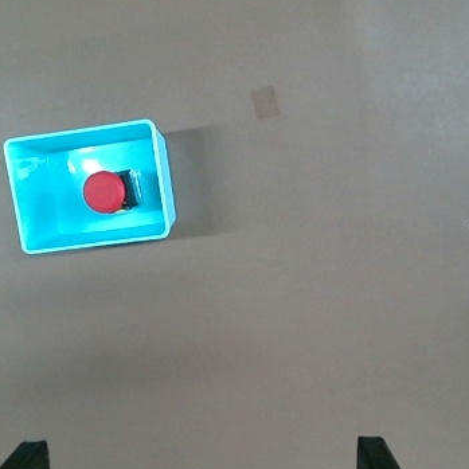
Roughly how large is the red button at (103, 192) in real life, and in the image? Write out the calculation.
Actual size ≈ 3.9 cm
Opposite edges: (83, 192), (125, 192)
Size in the image = 125 - 83 = 42 px
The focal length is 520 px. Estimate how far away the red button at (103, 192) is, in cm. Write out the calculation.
Distance from the camera = focal length · actual size / size in the image = 520 · 3.9 / 42 = 48.3 cm
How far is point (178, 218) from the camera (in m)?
0.55
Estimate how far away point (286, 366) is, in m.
0.56
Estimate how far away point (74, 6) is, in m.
0.52
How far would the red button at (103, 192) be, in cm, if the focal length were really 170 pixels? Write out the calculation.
Distance from the camera = focal length · actual size / size in the image = 170 · 3.9 / 42 = 15.8 cm
